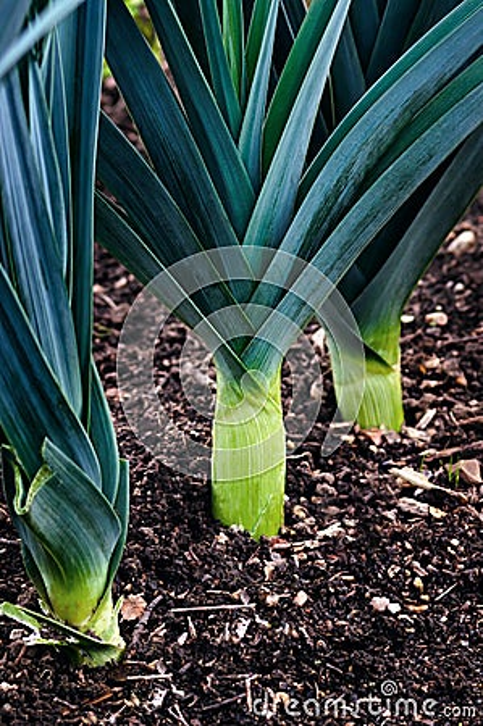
Question: how long is the leek stem located at (249, 454) actually, not in the image
I need it in inches. Tell me briefly.
Answer: At its longest, the leek stem located at (249, 454) measures roughly 4 inches.

Question: Tell me if the leek stem located at (249, 454) is wider than 1 inch. Write 1 for yes and 0 for no.
Answer: 1

Question: how long the dry leaf fragment located at (422, 481) in real life
I need it in inches. Tell me briefly.
Answer: The estimated length of the dry leaf fragment located at (422, 481) is 2 inches.

Question: Could you tell me how long the small twig in soil located at (212, 609) is in the real world, in inches? Tell me briefly.
Answer: Along its longest axis, the small twig in soil located at (212, 609) measures 2 inches.

